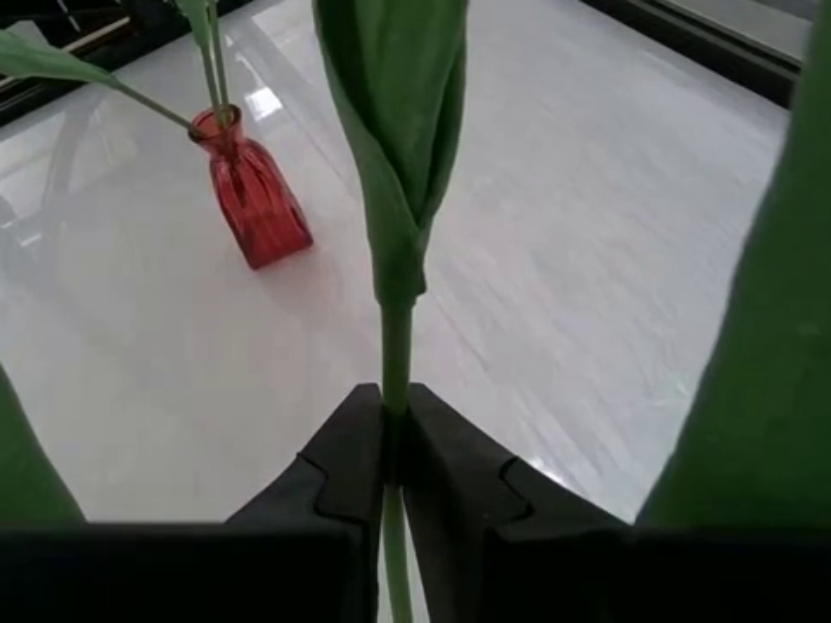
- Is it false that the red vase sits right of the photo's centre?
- Yes.
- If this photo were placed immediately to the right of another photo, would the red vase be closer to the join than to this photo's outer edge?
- Yes.
